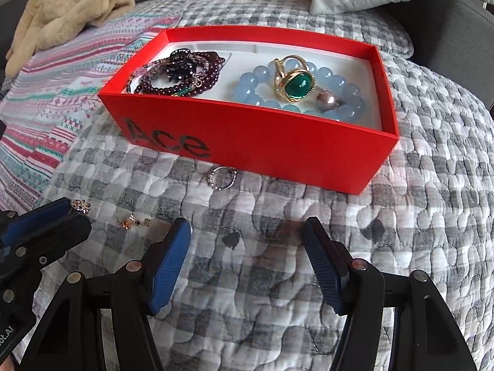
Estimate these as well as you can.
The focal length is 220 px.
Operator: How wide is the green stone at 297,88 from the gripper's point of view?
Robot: 1.2 centimeters
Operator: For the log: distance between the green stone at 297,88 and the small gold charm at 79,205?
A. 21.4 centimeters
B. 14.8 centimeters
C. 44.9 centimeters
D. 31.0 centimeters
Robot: B.
